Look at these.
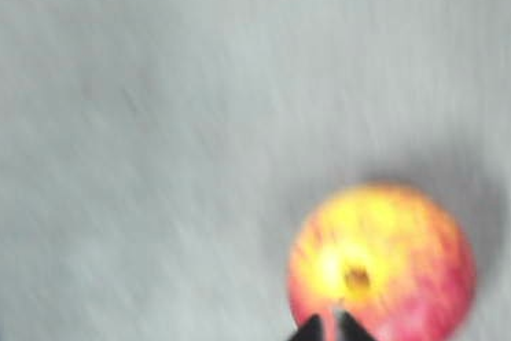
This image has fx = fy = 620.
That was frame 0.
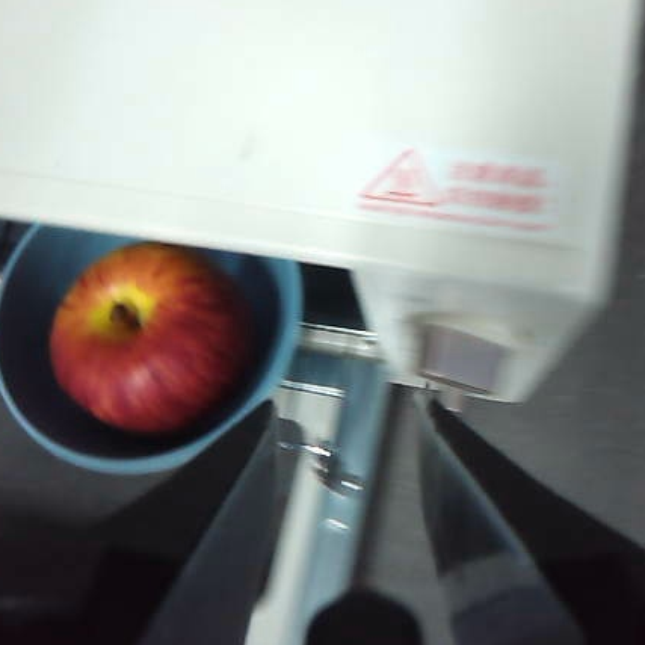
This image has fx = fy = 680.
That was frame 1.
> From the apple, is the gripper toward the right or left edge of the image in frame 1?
right
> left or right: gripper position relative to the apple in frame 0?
left
